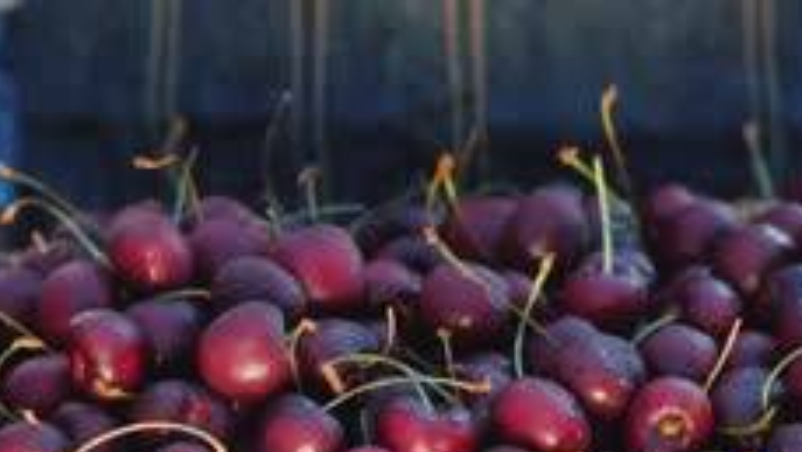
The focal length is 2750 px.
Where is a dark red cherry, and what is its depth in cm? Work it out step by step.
Position in the image: (429, 436)
Edge pixels: (376, 425), (478, 443)
Size in the image = sqrt((478 - 376)^2 + (443 - 425)^2) = 104 px
Actual size: about 2.7 cm
Distance from the camera = focal length * actual size / size in the image = 2750 * 2.7 / 104 = 71.4 cm
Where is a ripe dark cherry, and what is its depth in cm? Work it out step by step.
Position in the image: (541, 418)
Edge pixels: (499, 397), (586, 439)
Size in the image = sqrt((586 - 499)^2 + (439 - 397)^2) = 97 px
Actual size: about 2.6 cm
Distance from the camera = focal length * actual size / size in the image = 2750 * 2.6 / 97 = 73.7 cm
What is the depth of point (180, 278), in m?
0.792
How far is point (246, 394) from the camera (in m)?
0.749
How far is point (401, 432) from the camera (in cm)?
72.5
